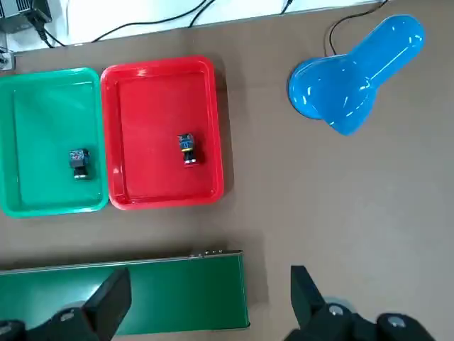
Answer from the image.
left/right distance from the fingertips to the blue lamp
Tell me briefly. Roughly 13.5 cm right for the blue lamp.
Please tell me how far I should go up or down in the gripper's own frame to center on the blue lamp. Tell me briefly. Jog 13.3 cm up.
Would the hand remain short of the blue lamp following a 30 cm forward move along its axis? No
